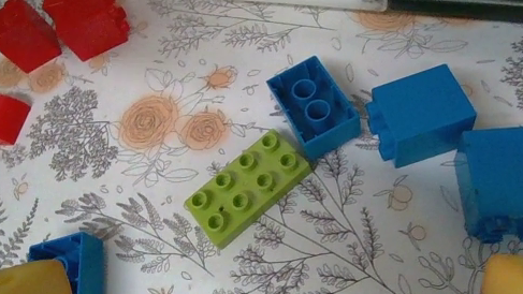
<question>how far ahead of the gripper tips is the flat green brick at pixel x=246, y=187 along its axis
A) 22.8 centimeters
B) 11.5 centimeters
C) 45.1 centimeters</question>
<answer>B</answer>
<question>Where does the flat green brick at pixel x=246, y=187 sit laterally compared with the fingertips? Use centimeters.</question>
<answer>left 1.3 centimeters</answer>
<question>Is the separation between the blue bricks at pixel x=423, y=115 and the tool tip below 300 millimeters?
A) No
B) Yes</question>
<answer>B</answer>
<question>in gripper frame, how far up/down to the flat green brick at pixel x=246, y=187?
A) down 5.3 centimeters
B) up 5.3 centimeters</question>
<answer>A</answer>
